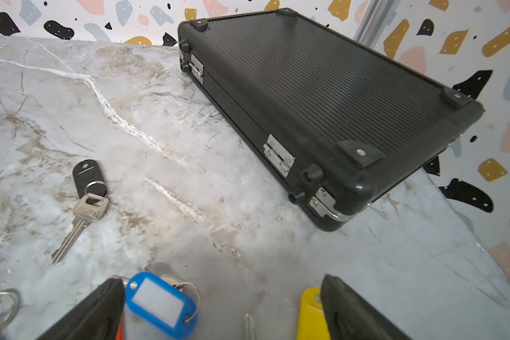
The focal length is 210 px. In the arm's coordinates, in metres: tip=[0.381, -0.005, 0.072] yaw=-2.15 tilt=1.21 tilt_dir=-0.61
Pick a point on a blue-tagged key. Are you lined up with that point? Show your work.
Blue-tagged key: pixel (160, 302)
Spot straight below the gripper: (219, 316)
Gap right in the picture ~ -0.036 m
Gap up in the picture ~ 0.004 m
Picture right, in the arm's axes = (cos(yaw), sin(yaw)) = (cos(-2.15), sin(-2.15)) = (-0.547, -0.837)
Picture up, in the arm's axes = (-sin(yaw), cos(yaw)) = (0.837, -0.547)
Move = gap right * picture right + gap up * picture up = -0.036 * (-0.547, -0.837) + 0.004 * (0.837, -0.547) = (0.023, 0.028) m
Goal = tip + move = (0.381, -0.005) + (0.023, 0.028) = (0.404, 0.023) m
Length of the move = sqrt(0.023**2 + 0.028**2) = 0.036 m
Lined up (within 0.02 m)? 0.036 >= 0.02, so no
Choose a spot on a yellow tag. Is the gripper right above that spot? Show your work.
Yellow tag: pixel (312, 320)
Spot straight below the gripper: (219, 316)
Gap right in the picture ~ 0.062 m
Gap up in the picture ~ -0.001 m
Picture right, in the arm's axes = (cos(yaw), sin(yaw)) = (cos(-2.15), sin(-2.15)) = (-0.547, -0.837)
Picture up, in the arm's axes = (-sin(yaw), cos(yaw)) = (0.837, -0.547)
Move = gap right * picture right + gap up * picture up = 0.062 * (-0.547, -0.837) + (-0.001) * (0.837, -0.547) = (-0.035, -0.051) m
Goal = tip + move = (0.381, -0.005) + (-0.035, -0.051) = (0.346, -0.056) m
Length of the move = sqrt((-0.035)**2 + (-0.051)**2) = 0.062 m
Lined up (within 0.02 m)? 0.062 >= 0.02, so no
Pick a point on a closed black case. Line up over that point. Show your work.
Closed black case: pixel (334, 88)
Spot straight below the gripper: (219, 316)
Gap right in the picture ~ 0.103 m
Gap up in the picture ~ 0.161 m
Picture right, in the arm's axes = (cos(yaw), sin(yaw)) = (cos(-2.15), sin(-2.15)) = (-0.547, -0.837)
Picture up, in the arm's axes = (-sin(yaw), cos(yaw)) = (0.837, -0.547)
Move = gap right * picture right + gap up * picture up = 0.103 * (-0.547, -0.837) + 0.161 * (0.837, -0.547) = (0.078, -0.174) m
Goal = tip + move = (0.381, -0.005) + (0.078, -0.174) = (0.459, -0.179) m
Length of the move = sqrt(0.078**2 + (-0.174)**2) = 0.191 m
Lined up before moving (within 0.02 m)? 0.191 >= 0.02, so no
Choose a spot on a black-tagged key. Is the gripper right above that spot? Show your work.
Black-tagged key: pixel (84, 203)
Spot straight below the gripper: (219, 316)
Gap right in the picture ~ -0.114 m
Gap up in the picture ~ 0.071 m
Picture right, in the arm's axes = (cos(yaw), sin(yaw)) = (cos(-2.15), sin(-2.15)) = (-0.547, -0.837)
Picture up, in the arm's axes = (-sin(yaw), cos(yaw)) = (0.837, -0.547)
Move = gap right * picture right + gap up * picture up = -0.114 * (-0.547, -0.837) + 0.071 * (0.837, -0.547) = (0.122, 0.057) m
Goal = tip + move = (0.381, -0.005) + (0.122, 0.057) = (0.503, 0.052) m
Length of the move = sqrt(0.122**2 + 0.057**2) = 0.135 m
Lined up (within 0.02 m)? 0.135 >= 0.02, so no
